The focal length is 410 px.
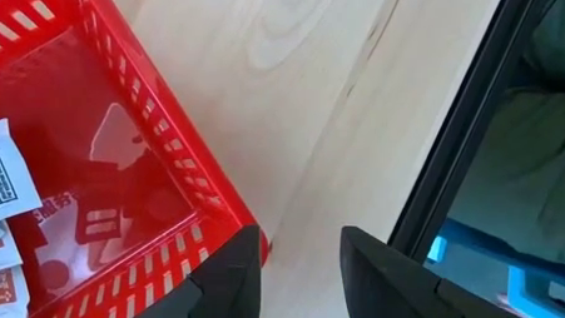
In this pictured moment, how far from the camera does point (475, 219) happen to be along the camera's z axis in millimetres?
569

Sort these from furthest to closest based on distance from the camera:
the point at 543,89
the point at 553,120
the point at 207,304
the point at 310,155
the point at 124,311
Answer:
the point at 543,89
the point at 553,120
the point at 310,155
the point at 124,311
the point at 207,304

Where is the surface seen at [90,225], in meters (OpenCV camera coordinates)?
(-0.076, 0.027, 0.157)

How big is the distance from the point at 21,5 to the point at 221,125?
7.9 cm

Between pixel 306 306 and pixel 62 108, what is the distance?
0.133m

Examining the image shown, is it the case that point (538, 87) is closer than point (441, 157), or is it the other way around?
point (441, 157)

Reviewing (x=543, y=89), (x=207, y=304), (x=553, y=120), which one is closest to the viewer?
(x=207, y=304)

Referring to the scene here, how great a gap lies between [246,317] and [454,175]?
15.2 cm

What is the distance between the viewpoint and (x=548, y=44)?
0.510 metres

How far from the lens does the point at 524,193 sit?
48.3cm

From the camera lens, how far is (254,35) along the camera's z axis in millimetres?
169

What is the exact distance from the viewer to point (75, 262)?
156 mm

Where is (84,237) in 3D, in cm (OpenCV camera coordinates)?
(-7.9, 3.1, 15.7)

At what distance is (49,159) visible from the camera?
0.152 metres

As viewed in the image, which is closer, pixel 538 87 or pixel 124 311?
pixel 124 311

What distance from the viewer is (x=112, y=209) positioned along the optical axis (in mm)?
159

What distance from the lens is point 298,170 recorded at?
17.8 centimetres

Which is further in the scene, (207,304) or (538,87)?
(538,87)

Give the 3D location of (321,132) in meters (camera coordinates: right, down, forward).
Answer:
(0.017, -0.012, 0.179)

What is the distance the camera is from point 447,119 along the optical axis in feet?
0.634

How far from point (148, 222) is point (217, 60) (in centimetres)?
7.1

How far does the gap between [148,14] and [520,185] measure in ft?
1.564

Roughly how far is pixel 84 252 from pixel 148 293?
0.144 feet
